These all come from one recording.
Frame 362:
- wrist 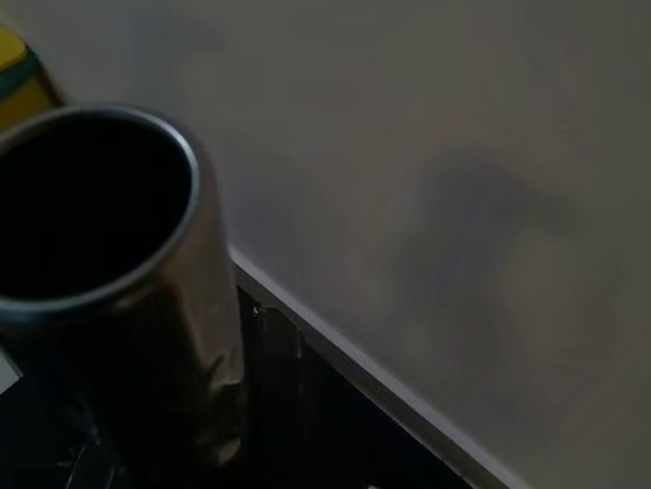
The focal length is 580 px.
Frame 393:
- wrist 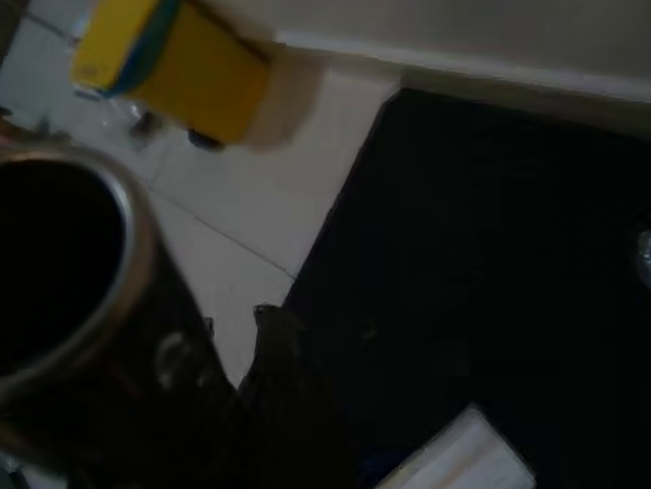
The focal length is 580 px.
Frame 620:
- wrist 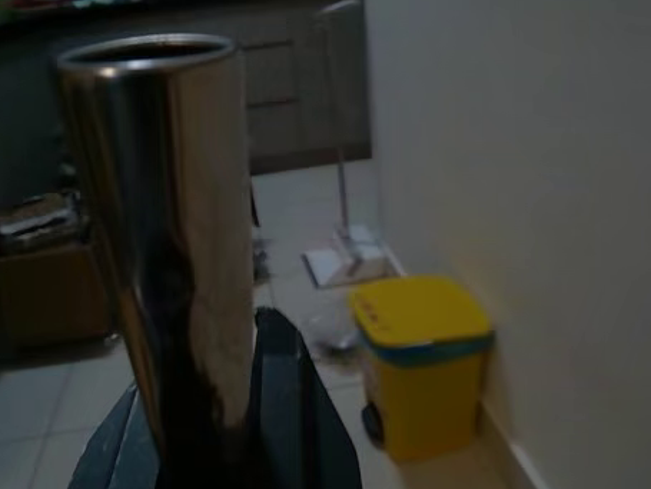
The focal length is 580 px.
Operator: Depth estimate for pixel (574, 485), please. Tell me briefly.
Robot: It's 870 millimetres away.
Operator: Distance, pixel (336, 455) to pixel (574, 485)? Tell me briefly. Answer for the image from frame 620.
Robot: Roughly 937 millimetres in a straight line.
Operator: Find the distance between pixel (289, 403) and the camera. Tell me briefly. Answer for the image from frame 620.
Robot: It's 75 millimetres away.
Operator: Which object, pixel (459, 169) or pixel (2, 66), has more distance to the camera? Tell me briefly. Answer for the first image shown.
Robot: Pixel (2, 66) is more distant.
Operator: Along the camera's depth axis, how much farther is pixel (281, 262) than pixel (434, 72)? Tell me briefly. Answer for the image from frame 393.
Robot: Pixel (281, 262) is 196 millimetres farther back.
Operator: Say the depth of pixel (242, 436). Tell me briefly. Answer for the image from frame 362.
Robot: It's about 65 millimetres away.
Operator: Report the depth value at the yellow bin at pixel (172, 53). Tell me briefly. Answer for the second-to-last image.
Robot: The yellow bin at pixel (172, 53) sits about 1012 millimetres away.
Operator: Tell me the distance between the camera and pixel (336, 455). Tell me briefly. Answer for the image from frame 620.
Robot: Around 72 millimetres.
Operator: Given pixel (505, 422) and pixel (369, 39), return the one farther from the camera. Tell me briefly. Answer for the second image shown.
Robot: That would be pixel (369, 39).
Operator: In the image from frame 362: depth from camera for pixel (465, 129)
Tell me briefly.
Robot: Around 346 millimetres.
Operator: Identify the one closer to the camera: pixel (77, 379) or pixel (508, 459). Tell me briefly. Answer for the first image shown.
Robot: Pixel (77, 379) is nearer.
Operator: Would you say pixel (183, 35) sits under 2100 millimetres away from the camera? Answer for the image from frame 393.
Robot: yes
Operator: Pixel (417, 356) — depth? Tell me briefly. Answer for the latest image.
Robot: I'd say 1014 millimetres.
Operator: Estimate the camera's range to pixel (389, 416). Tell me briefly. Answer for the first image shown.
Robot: It's 750 millimetres away.
